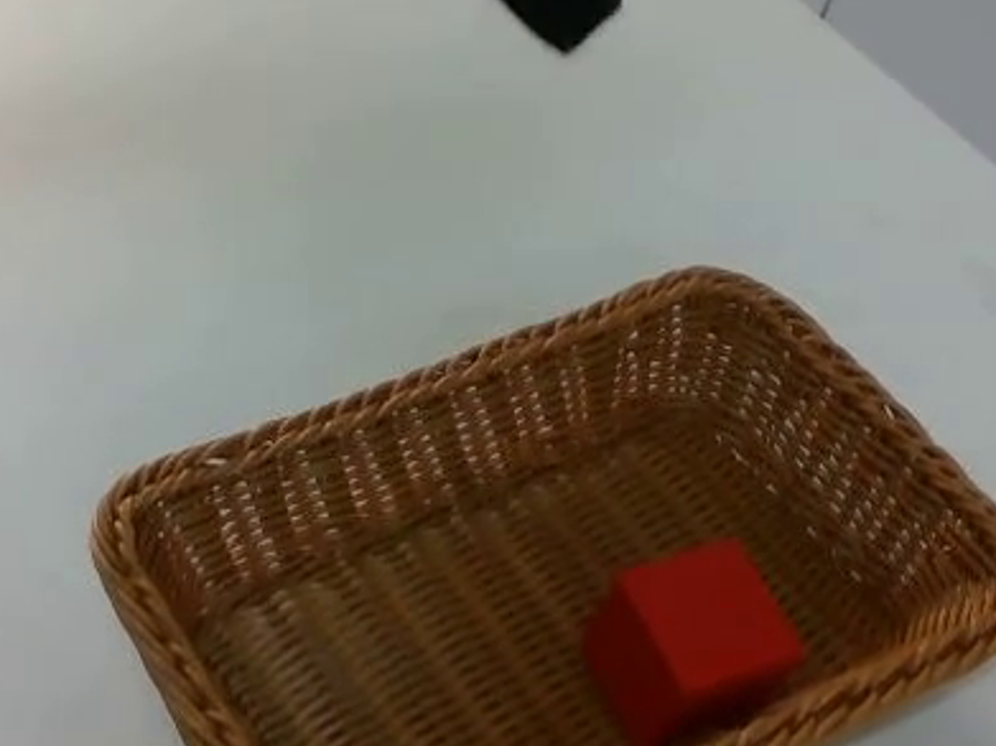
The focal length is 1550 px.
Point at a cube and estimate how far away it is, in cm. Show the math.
Location: (686, 642)
Edge pixels: (595, 681), (775, 598)
Span in pixels = √((775 - 595)² + (681 - 598)²) = 198 px
True span ≈ 6.8 cm
Depth = focal length · true span / span in pixels = 1550 · 6.8 / 198 = 53.2 cm
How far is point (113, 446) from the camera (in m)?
0.61
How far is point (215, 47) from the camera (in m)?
0.79
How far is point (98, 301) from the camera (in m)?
0.66
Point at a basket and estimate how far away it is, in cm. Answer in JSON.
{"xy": [357, 584], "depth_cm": 57.0}
